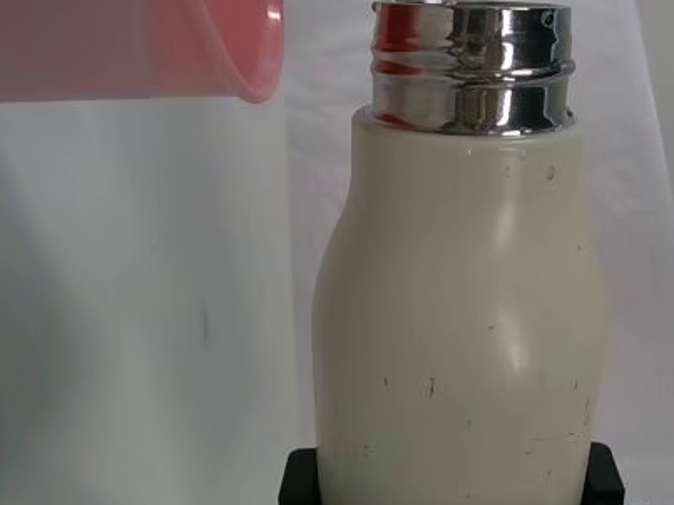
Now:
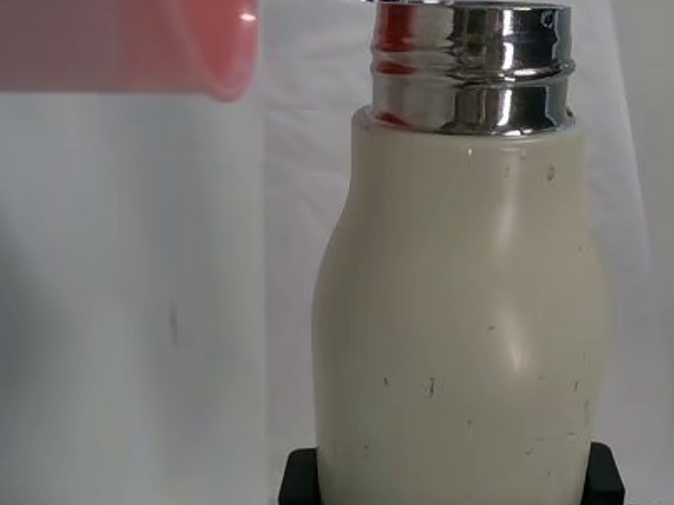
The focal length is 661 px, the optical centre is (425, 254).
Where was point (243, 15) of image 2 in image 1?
[269, 14]
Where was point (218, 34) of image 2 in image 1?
[244, 34]
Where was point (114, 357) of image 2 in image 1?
[148, 361]
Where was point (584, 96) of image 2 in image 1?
[607, 82]
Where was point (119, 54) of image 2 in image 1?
[148, 59]
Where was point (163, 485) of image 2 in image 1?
[199, 487]
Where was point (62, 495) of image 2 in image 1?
[102, 501]
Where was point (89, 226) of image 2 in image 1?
[119, 232]
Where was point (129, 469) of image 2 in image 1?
[166, 472]
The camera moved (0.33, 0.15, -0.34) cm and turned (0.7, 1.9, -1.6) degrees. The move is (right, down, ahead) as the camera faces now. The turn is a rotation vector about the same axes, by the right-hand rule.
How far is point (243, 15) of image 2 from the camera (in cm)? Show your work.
Match in image 1: (269, 14)
Lens distortion: small
With the camera's turn undone = (269, 14) rotated by (-0.7, -1.9, 1.6) degrees = (253, 17)
Shift in x = 253 - 243 = 10 px
Pixels from centre = 253 - 425 = -172 px
Depth = (focal length · move right - pixels from centre · move ahead) / shift = (661 · 0.33 - (-172) · (-0.34)) / 10 = (218.13 - 58.48) / 10 = 159.65 / 10 = 16.0 cm
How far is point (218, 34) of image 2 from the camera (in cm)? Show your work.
Match in image 1: (244, 34)
Lens distortion: small
With the camera's turn undone = (244, 34) rotated by (-0.7, -1.9, 1.6) degrees = (227, 36)
Shift in x = 227 - 218 = 9 px, too small to triangulate
Depth by eye ≈ 14.9 cm
